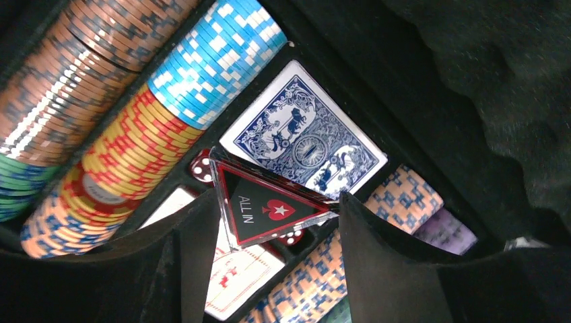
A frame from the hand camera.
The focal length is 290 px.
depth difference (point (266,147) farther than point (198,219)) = 68 millimeters
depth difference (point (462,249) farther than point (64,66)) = 68 millimeters
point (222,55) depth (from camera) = 140 millimeters
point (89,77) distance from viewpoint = 136 millimeters
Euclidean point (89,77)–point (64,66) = 10 millimeters
